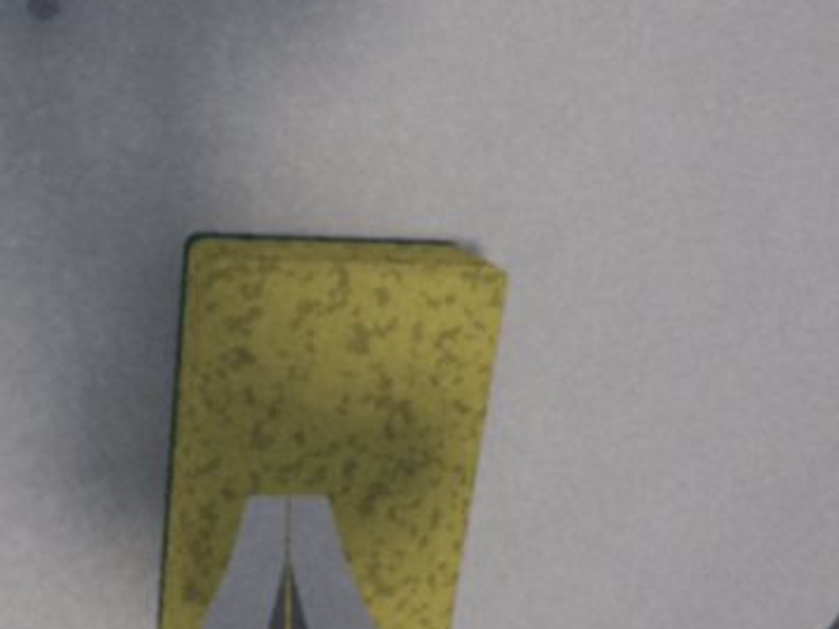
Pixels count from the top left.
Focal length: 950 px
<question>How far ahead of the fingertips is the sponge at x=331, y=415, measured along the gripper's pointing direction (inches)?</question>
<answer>2 in</answer>
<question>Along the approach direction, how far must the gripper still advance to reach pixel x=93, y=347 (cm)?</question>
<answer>7 cm</answer>
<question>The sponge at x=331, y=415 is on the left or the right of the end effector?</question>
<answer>right</answer>
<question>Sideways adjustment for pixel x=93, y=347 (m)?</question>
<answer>0.05 m to the left</answer>
